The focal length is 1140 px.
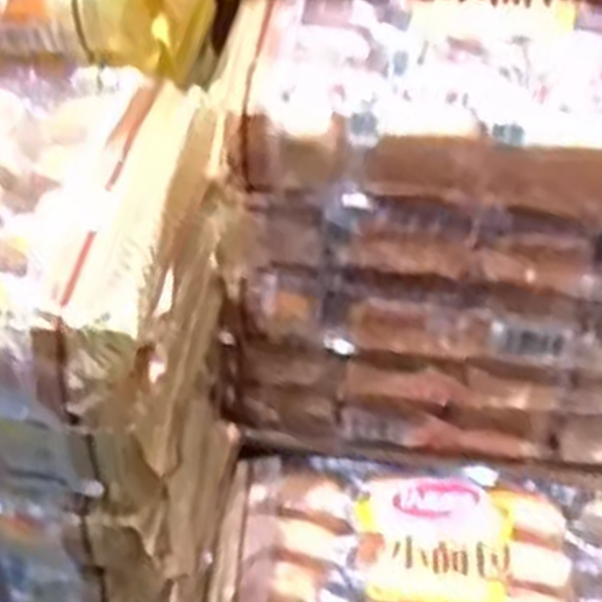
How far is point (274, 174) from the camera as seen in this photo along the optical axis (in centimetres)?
68.4

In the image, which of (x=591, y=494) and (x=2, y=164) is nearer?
(x=2, y=164)

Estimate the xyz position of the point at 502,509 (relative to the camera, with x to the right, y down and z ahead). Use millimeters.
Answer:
(141, 148, 840)

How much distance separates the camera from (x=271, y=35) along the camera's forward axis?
690 millimetres

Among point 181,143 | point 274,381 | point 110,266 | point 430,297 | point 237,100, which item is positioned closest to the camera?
point 110,266

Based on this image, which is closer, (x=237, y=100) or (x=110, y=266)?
(x=110, y=266)

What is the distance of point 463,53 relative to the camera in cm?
67.6

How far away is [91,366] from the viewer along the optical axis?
50.8cm

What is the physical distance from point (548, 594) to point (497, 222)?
278mm

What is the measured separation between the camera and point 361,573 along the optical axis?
0.80 m

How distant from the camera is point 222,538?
818 millimetres

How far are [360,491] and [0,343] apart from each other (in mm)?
398

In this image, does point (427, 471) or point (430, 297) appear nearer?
point (430, 297)

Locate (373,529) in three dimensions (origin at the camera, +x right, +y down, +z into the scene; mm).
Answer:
(50, 161, 822)

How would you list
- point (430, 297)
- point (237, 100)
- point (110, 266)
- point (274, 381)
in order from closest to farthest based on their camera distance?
point (110, 266) < point (237, 100) < point (430, 297) < point (274, 381)

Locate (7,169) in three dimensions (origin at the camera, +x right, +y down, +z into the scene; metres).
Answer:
(-0.152, -0.068, 0.577)

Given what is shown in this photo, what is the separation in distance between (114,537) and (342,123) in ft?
0.86

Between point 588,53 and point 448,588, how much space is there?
363 mm

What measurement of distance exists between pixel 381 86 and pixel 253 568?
0.35m

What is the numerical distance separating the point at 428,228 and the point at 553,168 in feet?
0.27

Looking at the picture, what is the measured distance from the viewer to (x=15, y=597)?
0.66m

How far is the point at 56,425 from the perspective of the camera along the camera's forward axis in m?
0.55

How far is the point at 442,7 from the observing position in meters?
0.69
